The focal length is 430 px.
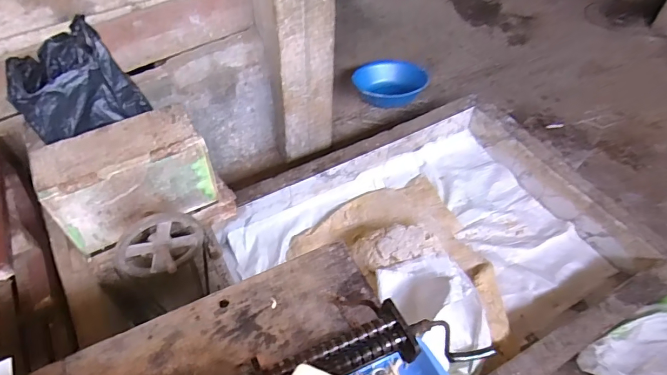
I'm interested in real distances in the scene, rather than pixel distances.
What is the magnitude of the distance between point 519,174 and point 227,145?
4.483 ft

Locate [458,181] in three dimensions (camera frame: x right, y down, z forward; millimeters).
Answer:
(588, -23, 2105)

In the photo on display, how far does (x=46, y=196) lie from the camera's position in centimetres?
85.8

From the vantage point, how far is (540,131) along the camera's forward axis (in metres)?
2.11

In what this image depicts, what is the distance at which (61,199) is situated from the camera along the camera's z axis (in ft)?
2.88

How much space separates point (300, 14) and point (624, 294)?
59.19 inches

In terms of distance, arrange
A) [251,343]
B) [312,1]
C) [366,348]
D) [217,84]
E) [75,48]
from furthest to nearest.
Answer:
[217,84] → [312,1] → [75,48] → [251,343] → [366,348]

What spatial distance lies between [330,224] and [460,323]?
2.190 ft

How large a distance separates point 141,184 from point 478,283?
4.076ft

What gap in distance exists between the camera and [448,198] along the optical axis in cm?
207.2

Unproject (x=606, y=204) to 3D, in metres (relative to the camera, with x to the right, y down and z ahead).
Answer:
(1.075, 0.071, 1.771)

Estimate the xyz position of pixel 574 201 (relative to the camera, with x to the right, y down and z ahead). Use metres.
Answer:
(1.000, 0.064, 1.865)

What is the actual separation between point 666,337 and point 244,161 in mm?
1845

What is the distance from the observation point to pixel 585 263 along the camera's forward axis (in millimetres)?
1806

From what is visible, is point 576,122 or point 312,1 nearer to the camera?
point 312,1

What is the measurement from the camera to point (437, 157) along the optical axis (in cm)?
217.0

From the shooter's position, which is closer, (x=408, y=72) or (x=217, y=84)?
(x=217, y=84)

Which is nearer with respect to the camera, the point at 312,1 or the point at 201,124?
the point at 312,1

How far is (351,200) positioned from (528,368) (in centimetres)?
99.7

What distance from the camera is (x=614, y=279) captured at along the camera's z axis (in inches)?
71.33

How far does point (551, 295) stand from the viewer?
1.71 m

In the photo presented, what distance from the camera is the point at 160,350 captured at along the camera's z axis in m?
0.70

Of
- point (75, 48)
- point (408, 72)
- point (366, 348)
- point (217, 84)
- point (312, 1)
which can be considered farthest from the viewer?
point (408, 72)
